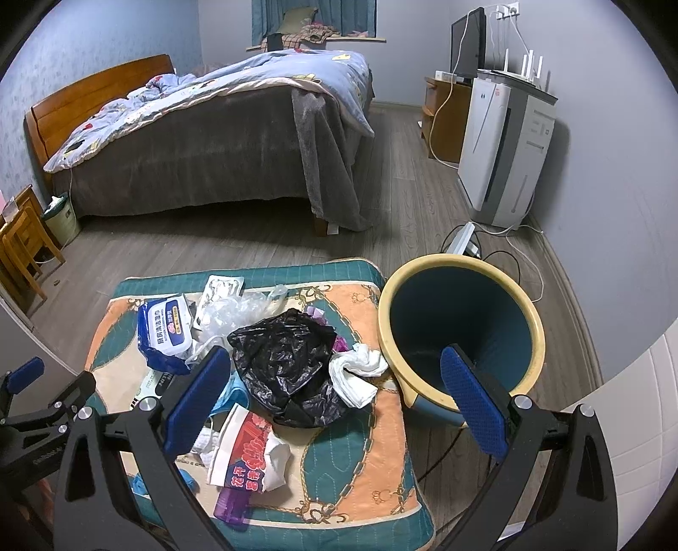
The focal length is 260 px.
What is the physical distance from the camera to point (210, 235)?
2.890ft

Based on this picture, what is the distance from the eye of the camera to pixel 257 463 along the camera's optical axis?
20.5cm

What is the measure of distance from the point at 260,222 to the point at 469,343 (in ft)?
2.580

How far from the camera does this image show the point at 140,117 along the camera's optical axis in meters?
0.643

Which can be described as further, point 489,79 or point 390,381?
point 489,79

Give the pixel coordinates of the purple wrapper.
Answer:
[231, 505]

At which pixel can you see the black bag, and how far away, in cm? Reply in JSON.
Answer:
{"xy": [288, 365], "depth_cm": 26.7}

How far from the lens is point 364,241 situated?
841 mm

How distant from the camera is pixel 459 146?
126.3cm

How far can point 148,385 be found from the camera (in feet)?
0.871

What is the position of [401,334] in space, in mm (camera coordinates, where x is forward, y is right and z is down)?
(488, 129, 112)

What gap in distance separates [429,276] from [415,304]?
59 millimetres

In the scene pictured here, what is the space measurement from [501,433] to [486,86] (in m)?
1.105

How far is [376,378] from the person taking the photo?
293 millimetres

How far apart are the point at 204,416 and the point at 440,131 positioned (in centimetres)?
159.4

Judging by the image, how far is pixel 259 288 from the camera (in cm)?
39.0

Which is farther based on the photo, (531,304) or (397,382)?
(531,304)

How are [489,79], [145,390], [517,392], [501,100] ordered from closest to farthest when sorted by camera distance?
[517,392] < [145,390] < [501,100] < [489,79]

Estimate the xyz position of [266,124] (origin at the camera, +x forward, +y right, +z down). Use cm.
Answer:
(61.8, -19.3, -42.5)
